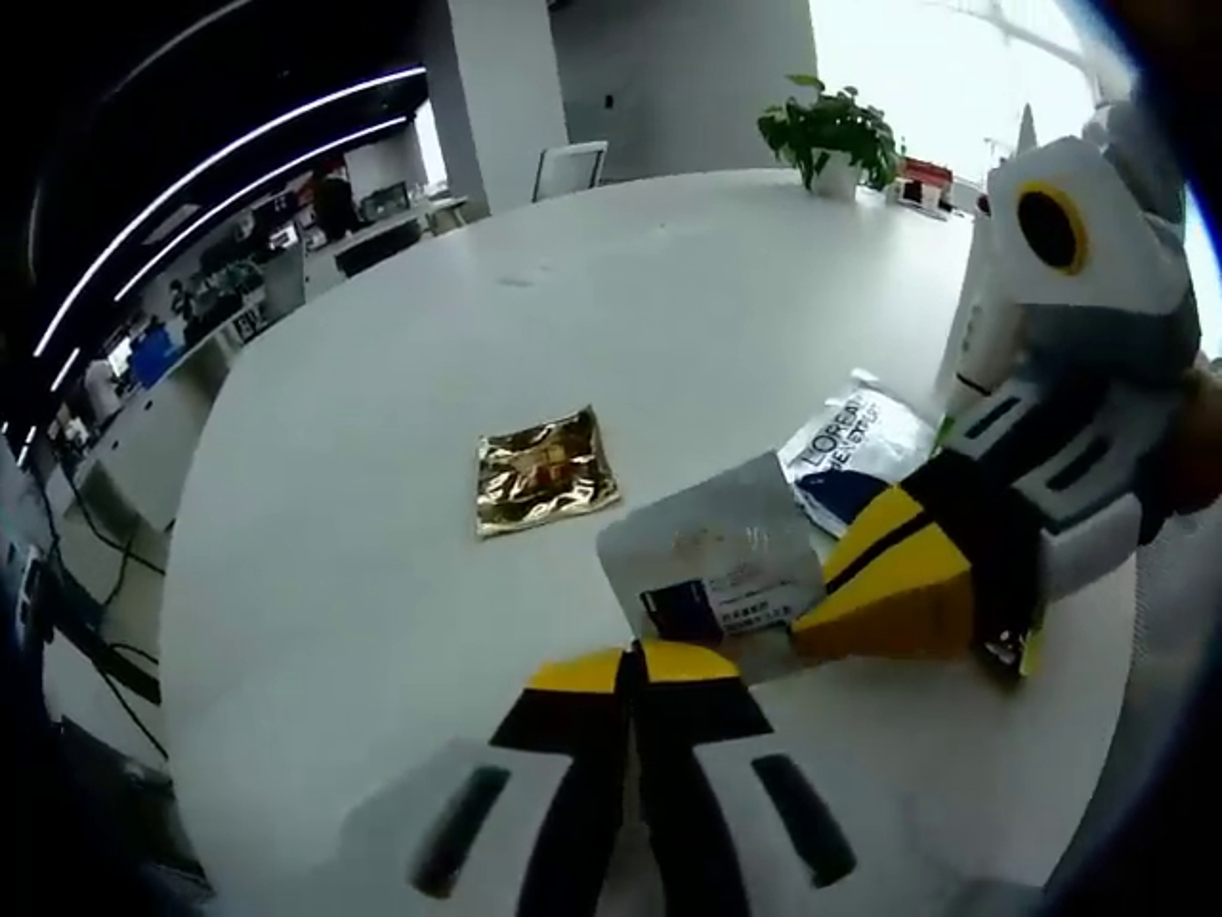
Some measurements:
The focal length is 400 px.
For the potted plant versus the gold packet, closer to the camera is the gold packet.
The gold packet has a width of 6.3cm.
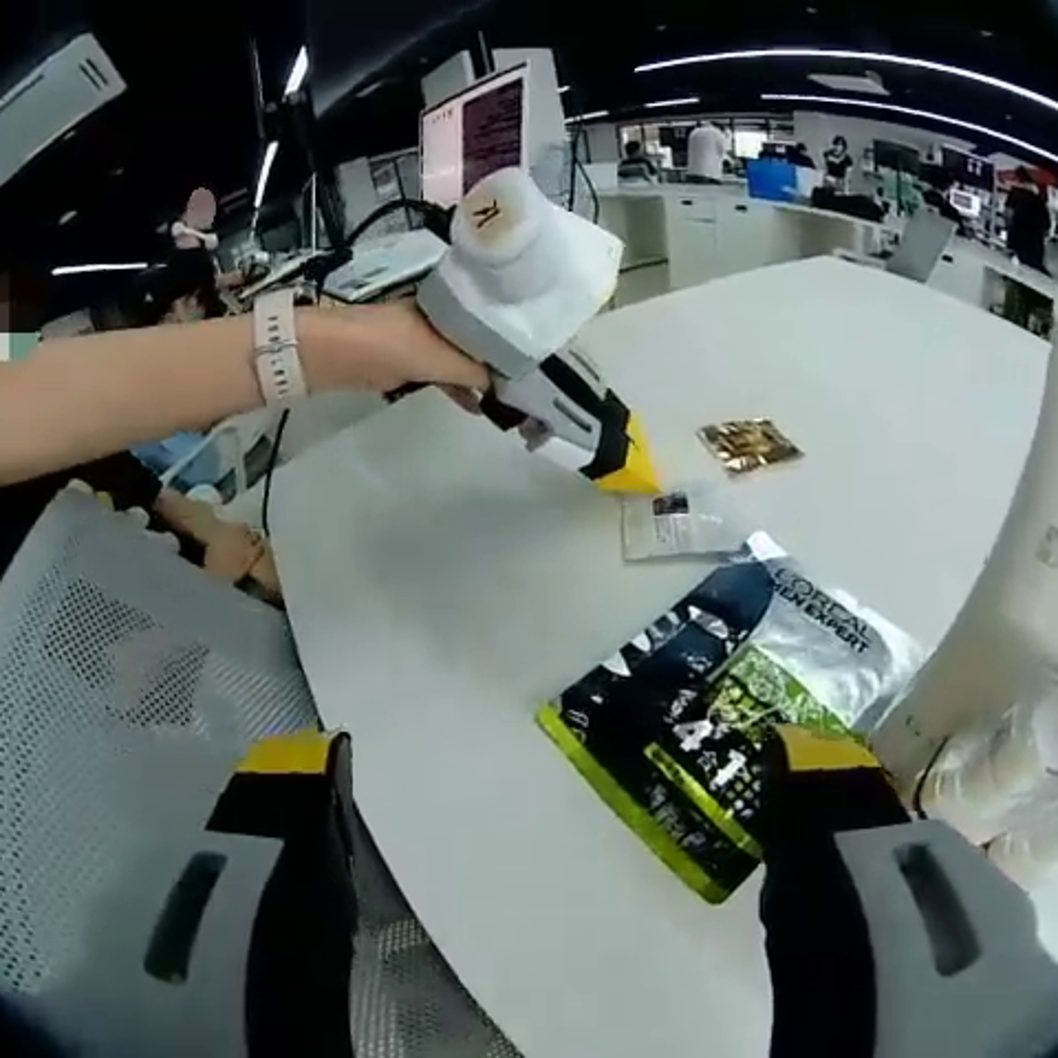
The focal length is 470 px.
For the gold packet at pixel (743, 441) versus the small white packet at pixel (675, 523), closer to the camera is the small white packet.
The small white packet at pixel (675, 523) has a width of 6.5cm.
